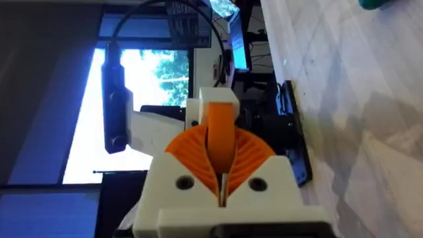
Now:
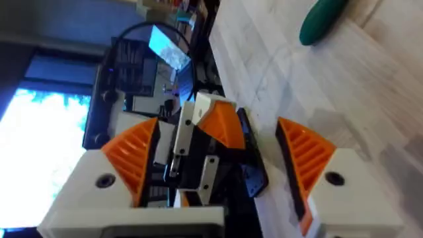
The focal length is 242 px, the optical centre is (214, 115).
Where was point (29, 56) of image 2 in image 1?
[99, 14]
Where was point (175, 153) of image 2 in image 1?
hidden
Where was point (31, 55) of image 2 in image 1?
[101, 13]
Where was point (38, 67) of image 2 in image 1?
[108, 25]
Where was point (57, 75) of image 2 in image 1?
[125, 31]
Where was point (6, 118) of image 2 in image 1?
[92, 76]
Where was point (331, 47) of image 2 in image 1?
[406, 14]
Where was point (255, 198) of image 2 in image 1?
[300, 188]
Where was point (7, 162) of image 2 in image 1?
[98, 114]
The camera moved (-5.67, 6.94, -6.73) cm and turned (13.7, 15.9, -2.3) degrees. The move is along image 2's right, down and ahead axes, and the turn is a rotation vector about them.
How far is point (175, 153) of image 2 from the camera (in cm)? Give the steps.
Match in image 1: hidden, so can't triangulate
Estimated depth ≈ 29.7 cm
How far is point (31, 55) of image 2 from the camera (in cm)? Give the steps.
Match in image 1: (101, 13)
Lens distortion: small
With the camera's turn undone = (101, 13) rotated by (-13.7, -15.9, 2.3) degrees = (22, 58)
Disparity in x = 22 - 31 = -9 px, too small to triangulate
Estimated depth ≈ 300.1 cm
